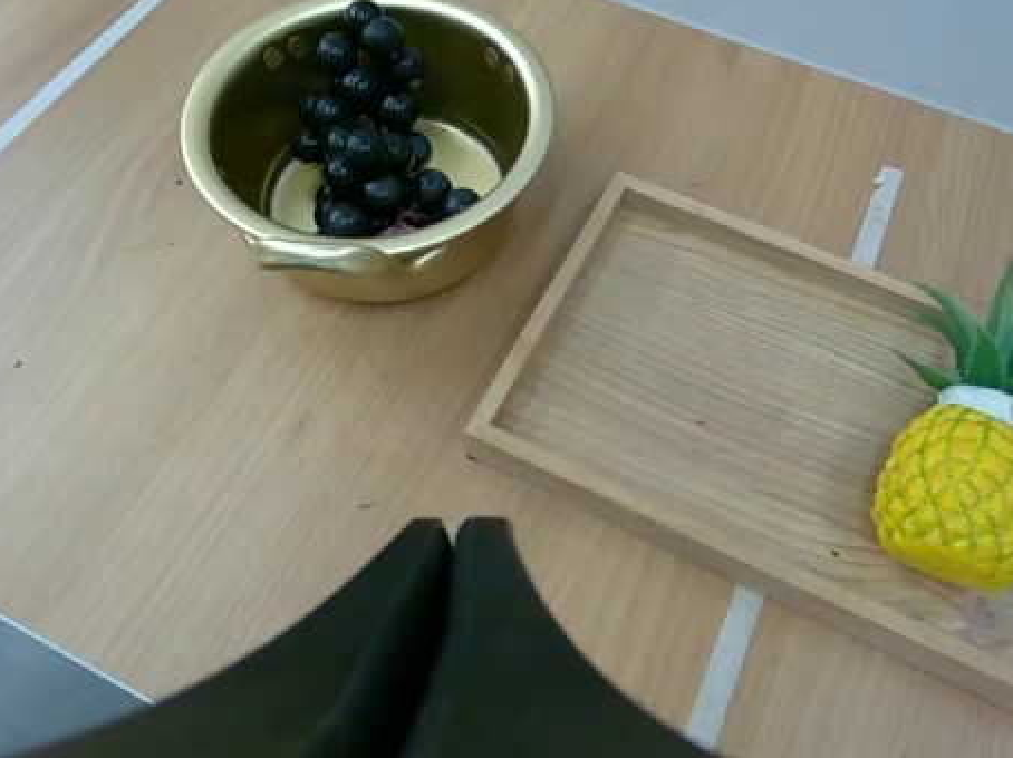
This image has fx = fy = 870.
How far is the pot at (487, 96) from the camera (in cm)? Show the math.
Real size ≈ 15.9 cm
Edge pixels: (277, 12), (482, 264)
Apparent size = sqrt((482 - 277)^2 + (264 - 12)^2) = 325 px
Distance from the camera = focal length * real size / apparent size = 870 * 15.9 / 325 = 42.6 cm
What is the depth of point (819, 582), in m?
0.34
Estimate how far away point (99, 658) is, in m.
0.33
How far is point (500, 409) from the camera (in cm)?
37.1
